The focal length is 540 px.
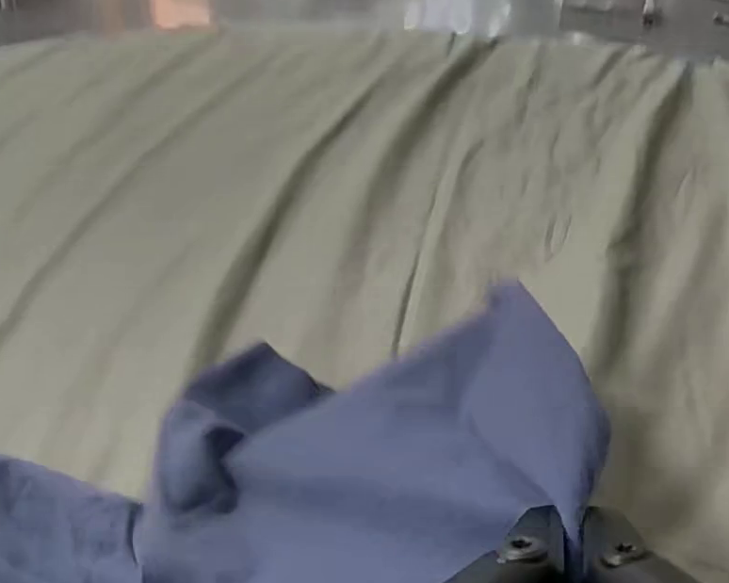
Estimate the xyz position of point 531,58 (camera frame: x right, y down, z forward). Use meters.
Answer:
(0.167, -0.256, 0.529)

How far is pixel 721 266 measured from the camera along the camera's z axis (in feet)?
0.89

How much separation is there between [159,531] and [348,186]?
0.25 metres

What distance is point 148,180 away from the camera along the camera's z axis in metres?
0.40

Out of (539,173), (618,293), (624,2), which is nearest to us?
(618,293)

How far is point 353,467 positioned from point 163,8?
143.10 inches

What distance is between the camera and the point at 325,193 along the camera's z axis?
14.18 inches

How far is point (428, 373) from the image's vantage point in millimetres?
197

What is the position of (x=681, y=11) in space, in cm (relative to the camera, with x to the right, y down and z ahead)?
(179.2, -177.2, 256.8)

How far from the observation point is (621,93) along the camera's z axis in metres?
0.46

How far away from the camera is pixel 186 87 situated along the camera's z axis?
530mm

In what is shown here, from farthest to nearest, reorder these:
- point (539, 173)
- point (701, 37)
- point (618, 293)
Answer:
point (701, 37) → point (539, 173) → point (618, 293)

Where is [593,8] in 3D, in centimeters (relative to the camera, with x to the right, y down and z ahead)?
(109.3, -152.2, 238.1)

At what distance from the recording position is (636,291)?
266 mm

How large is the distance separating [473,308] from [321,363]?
82 millimetres

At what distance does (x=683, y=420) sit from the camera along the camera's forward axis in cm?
20.5

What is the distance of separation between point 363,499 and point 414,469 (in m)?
0.02

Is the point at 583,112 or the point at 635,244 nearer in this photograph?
the point at 635,244

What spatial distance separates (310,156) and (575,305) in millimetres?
229

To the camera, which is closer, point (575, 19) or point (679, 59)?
point (679, 59)

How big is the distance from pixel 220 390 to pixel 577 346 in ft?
0.55

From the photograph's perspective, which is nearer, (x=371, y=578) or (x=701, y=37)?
(x=371, y=578)

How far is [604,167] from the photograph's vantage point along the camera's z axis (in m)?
0.36
